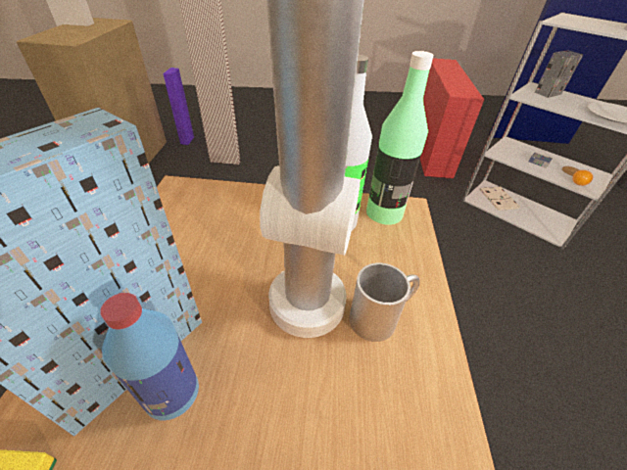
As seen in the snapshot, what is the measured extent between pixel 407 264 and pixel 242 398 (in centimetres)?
34.4

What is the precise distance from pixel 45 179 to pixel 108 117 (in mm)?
80

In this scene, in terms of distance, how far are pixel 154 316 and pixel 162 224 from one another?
0.10 m

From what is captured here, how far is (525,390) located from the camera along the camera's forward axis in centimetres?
114.0

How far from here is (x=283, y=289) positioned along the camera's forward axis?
0.50 meters

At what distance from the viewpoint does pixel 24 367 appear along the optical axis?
297 mm

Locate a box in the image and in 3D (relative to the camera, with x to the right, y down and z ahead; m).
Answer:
(78, 258), at (-0.206, 0.021, 0.296)

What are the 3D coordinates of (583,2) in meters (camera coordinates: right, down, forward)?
(1.523, -1.313, 1.903)

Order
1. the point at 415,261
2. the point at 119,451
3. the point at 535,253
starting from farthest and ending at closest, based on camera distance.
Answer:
the point at 535,253 > the point at 415,261 > the point at 119,451

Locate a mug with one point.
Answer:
[383, 289]

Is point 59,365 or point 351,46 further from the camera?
point 59,365

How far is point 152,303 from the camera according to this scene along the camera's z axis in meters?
0.39

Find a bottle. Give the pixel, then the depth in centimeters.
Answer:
(148, 357), 31.4 centimeters

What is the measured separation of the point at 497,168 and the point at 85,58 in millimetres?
2311

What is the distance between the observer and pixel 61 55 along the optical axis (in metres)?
1.44

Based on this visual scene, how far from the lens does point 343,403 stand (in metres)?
0.42

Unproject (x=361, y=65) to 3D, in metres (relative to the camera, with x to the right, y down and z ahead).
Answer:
(0.065, -0.233, 0.463)

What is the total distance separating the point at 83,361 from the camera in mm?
349

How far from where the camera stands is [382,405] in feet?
1.38

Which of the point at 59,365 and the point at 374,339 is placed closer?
the point at 59,365
